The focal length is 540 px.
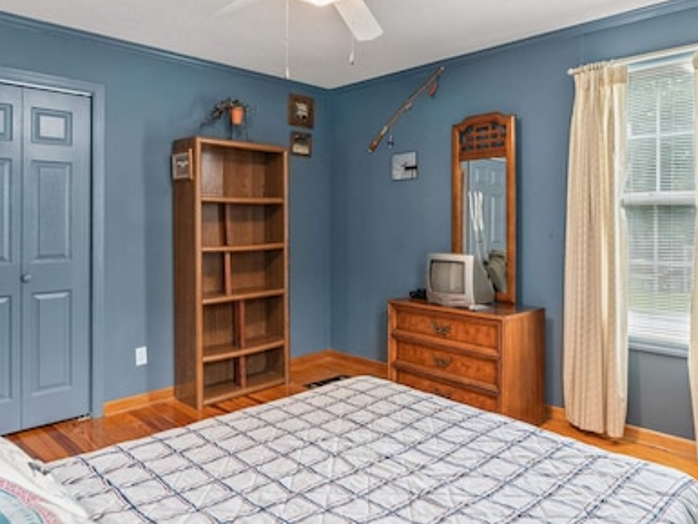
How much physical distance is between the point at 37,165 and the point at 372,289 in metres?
2.64

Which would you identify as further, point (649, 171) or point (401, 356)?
point (401, 356)

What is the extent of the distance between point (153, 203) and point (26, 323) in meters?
1.08

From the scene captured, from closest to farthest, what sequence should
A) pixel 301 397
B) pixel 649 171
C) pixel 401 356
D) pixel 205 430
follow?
pixel 205 430, pixel 301 397, pixel 649 171, pixel 401 356

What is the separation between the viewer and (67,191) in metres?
3.45

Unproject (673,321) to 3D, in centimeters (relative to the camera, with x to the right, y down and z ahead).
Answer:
(182, 33, 299)

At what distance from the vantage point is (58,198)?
342 cm

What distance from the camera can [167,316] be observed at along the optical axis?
3970mm

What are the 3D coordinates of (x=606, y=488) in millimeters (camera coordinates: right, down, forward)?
(695, 606, 1478)

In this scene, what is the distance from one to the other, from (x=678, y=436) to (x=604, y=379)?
0.46 meters

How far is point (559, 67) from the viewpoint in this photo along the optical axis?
3.32 meters

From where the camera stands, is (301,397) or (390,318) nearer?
(301,397)

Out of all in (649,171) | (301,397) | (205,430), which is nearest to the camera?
(205,430)

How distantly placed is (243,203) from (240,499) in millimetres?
2897

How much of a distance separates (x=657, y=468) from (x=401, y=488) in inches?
29.9

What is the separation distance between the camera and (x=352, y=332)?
4851 millimetres

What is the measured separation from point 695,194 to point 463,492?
2281 mm

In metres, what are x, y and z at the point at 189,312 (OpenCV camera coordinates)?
(-1.10, 0.34, 3.82)

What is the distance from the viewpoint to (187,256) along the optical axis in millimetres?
3794

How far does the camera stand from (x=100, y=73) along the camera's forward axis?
354 cm

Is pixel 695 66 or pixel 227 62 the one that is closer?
pixel 695 66

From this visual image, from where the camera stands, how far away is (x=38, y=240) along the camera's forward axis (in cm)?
338

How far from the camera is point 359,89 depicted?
4.63 m
